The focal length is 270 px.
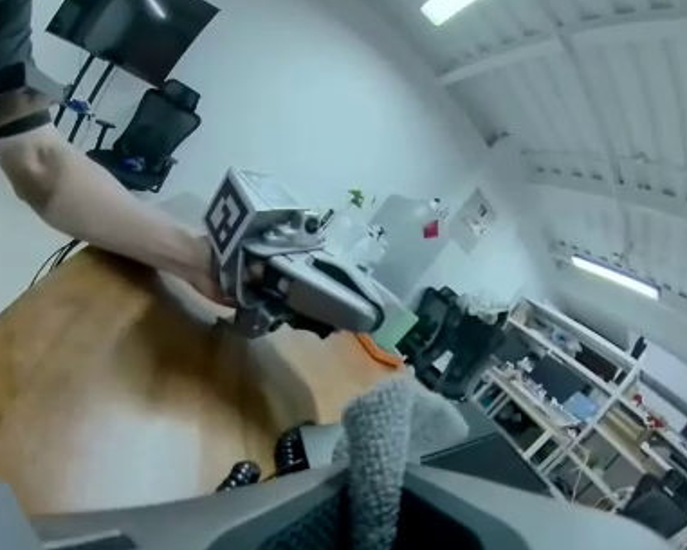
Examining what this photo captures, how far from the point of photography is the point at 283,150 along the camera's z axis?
7.220 feet

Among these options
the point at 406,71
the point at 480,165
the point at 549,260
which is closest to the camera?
the point at 406,71

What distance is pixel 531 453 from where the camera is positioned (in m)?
1.589

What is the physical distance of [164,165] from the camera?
182.9cm

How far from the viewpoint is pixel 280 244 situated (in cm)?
24.7

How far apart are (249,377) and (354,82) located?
262.1 cm

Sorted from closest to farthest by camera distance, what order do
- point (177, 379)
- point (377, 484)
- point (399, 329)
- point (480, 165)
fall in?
point (377, 484) < point (177, 379) < point (399, 329) < point (480, 165)

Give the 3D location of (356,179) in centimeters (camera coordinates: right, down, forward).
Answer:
(10.1, -84.7, 239.3)

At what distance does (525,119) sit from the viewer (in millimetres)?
2180

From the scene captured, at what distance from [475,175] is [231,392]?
3073mm

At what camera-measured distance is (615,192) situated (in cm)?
171.6

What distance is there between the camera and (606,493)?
132.4 cm

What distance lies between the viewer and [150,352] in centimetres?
17.9

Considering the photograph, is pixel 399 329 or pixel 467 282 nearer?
pixel 399 329

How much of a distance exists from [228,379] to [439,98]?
297.5 cm

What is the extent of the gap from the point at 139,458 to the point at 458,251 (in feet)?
10.040

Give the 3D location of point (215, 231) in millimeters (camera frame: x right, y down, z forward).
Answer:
(-119, -42, 248)

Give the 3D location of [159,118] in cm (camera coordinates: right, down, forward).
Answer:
(-129.9, -113.7, 167.8)

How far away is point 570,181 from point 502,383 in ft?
7.322

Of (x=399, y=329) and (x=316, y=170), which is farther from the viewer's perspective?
(x=316, y=170)

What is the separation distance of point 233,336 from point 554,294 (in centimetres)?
465.1

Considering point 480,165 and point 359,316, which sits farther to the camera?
point 480,165

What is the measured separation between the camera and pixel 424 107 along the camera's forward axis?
235.1cm
